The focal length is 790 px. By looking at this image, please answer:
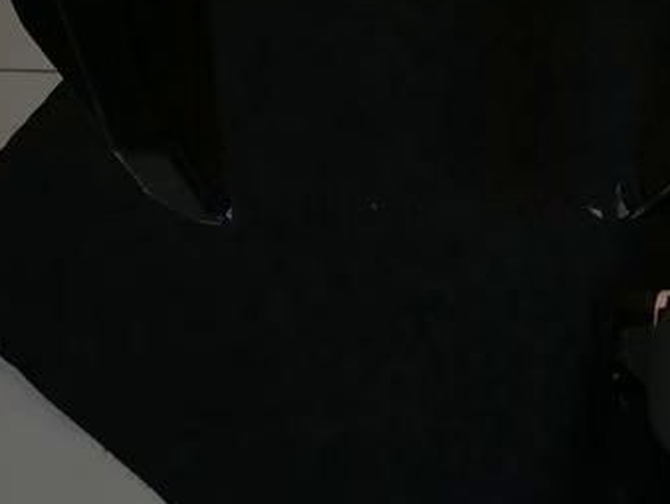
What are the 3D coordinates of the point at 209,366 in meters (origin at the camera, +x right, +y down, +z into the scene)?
(-0.106, 0.098, 0.664)

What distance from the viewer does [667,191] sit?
3.87 inches

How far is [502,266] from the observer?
64.2cm

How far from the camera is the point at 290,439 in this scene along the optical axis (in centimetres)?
63.3

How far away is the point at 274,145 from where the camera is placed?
2.351ft

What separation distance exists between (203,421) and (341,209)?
216 mm

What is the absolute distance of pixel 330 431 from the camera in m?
0.629

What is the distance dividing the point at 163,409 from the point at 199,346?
0.061 m

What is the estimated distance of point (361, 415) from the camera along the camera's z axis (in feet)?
2.059

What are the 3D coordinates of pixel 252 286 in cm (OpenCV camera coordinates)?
(-7.0, 3.1, 67.9)

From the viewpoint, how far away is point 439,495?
59.7cm

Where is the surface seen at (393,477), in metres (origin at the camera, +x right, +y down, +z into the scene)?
(0.046, 0.179, 0.608)

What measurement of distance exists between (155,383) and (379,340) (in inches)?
7.70

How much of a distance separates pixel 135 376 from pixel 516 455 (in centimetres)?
32.6

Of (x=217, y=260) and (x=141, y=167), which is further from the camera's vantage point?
(x=217, y=260)

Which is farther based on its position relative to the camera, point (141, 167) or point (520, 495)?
point (520, 495)

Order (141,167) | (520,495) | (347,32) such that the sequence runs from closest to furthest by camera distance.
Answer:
1. (141,167)
2. (520,495)
3. (347,32)

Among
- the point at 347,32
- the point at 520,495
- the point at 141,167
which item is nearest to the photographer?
the point at 141,167

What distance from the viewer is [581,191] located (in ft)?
2.128

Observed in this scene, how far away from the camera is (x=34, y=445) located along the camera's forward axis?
0.668 m

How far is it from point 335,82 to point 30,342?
1.179ft

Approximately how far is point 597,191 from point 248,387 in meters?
0.333
